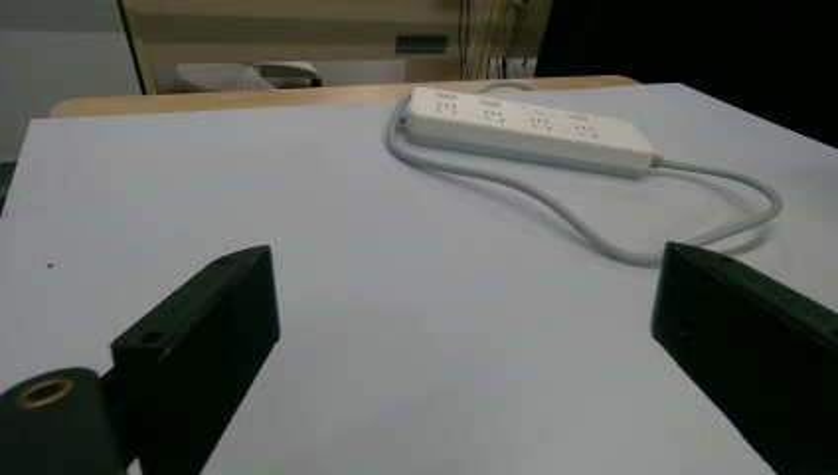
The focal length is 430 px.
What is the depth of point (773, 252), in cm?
31.8
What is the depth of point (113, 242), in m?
0.236
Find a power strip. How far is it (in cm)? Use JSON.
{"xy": [455, 121], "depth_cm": 36.1}
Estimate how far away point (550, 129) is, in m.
0.374
